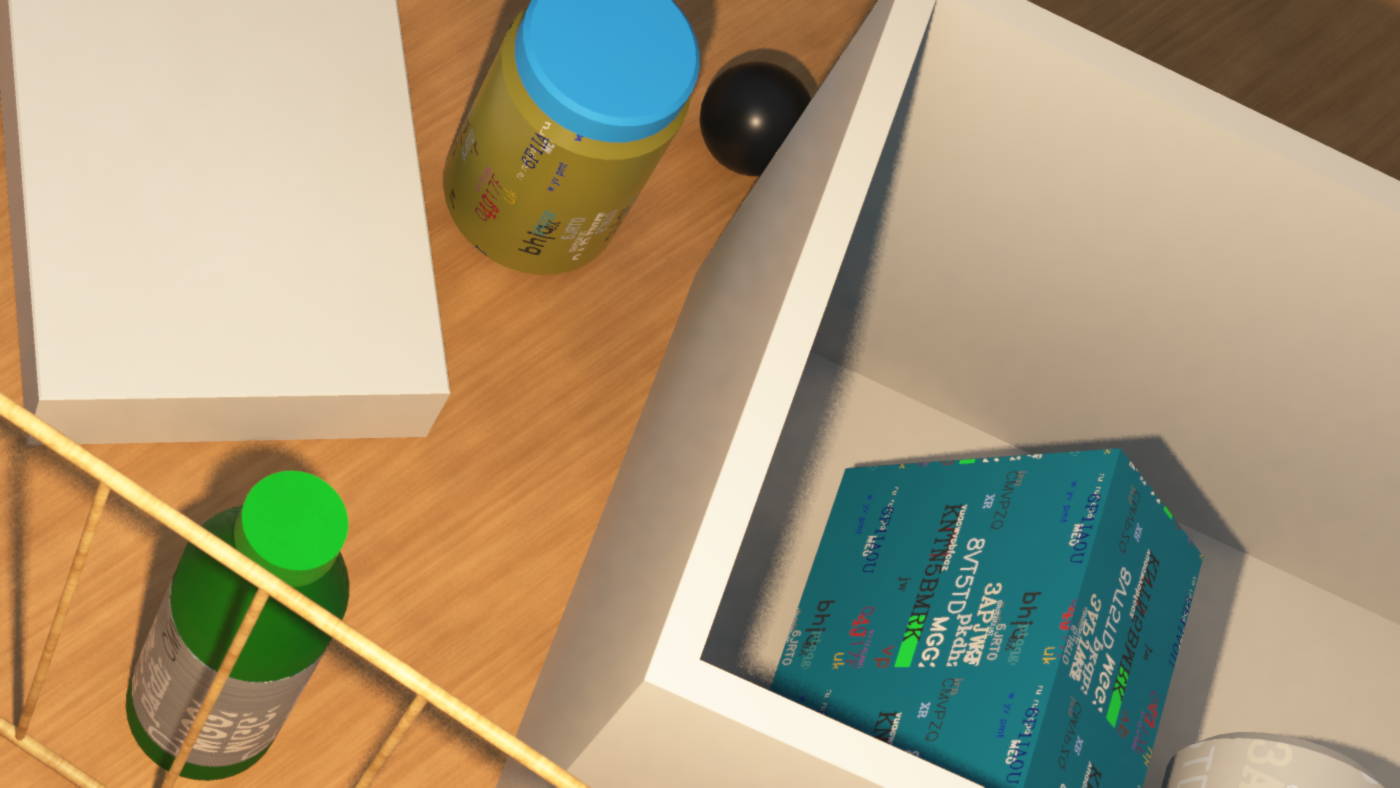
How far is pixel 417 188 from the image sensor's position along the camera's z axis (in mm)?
1027

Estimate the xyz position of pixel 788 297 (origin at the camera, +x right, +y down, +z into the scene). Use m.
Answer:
(0.025, -0.027, 0.836)

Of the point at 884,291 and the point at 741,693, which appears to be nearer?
the point at 741,693

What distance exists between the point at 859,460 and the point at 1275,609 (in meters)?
0.17

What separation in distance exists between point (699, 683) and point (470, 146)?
313 mm

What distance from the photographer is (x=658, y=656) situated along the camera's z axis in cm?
77.7

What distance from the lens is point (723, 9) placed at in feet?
3.76

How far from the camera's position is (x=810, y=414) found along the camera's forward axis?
42.44 inches

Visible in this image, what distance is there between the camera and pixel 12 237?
1.01 metres

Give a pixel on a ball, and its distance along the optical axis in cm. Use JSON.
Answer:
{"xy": [751, 114], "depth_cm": 108.2}

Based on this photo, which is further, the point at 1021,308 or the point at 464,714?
the point at 1021,308

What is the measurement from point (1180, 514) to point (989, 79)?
0.797 feet

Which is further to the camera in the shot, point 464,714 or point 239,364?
point 239,364

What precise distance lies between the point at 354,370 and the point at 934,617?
209 mm

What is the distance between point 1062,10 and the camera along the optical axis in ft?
3.93

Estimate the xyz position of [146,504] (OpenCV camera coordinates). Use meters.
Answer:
(-0.141, 0.028, 0.756)

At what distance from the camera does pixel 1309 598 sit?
111.1cm

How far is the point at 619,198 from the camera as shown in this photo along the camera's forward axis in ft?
3.36
